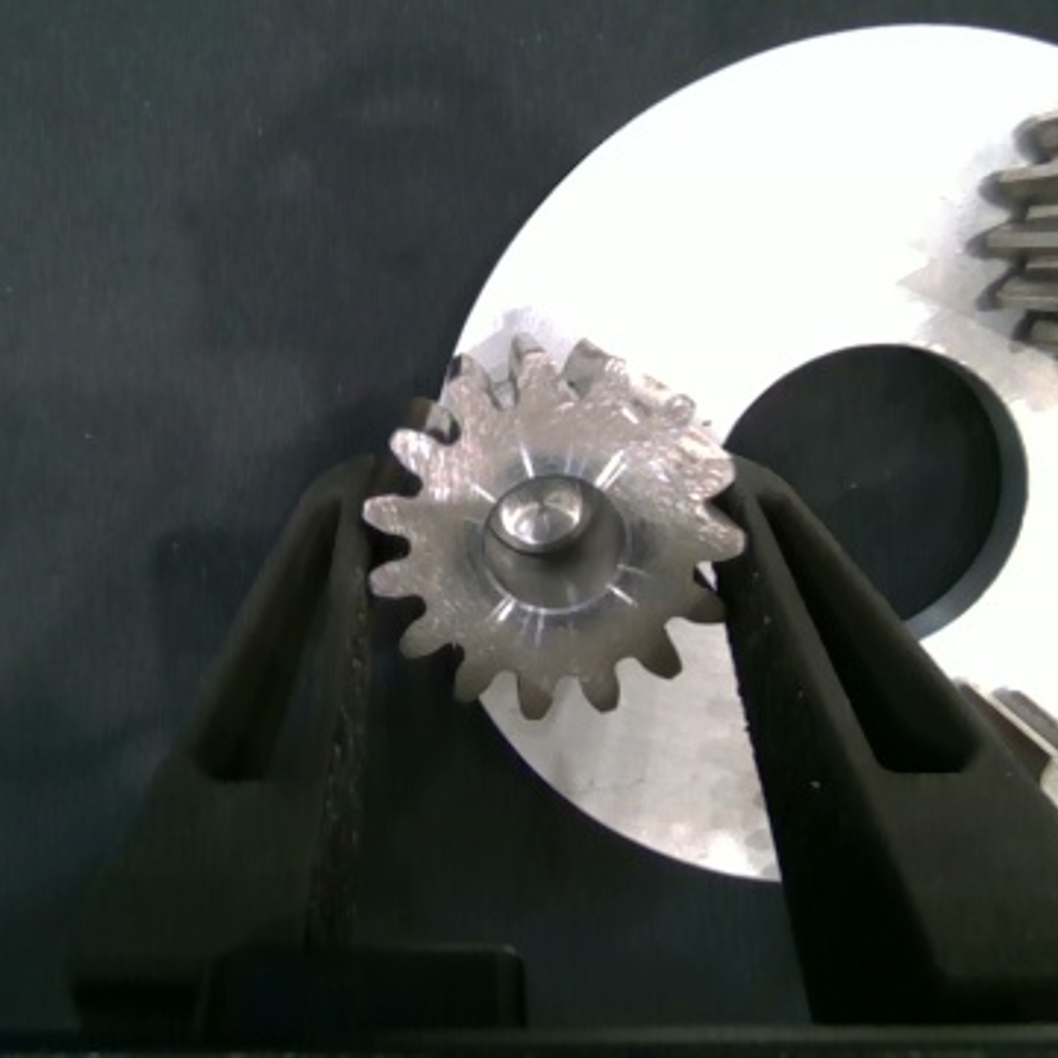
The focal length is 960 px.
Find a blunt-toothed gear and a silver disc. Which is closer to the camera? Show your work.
Blunt-toothed gear: pixel (559, 524), depth ≈ 10.6 cm
Silver disc: pixel (742, 248), depth ≈ 13.7 cm
Compare the depths: 10.6 < 13.7
Closer: blunt-toothed gear
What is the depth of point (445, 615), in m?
0.106
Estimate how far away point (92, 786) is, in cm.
17.5
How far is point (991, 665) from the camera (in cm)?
15.4
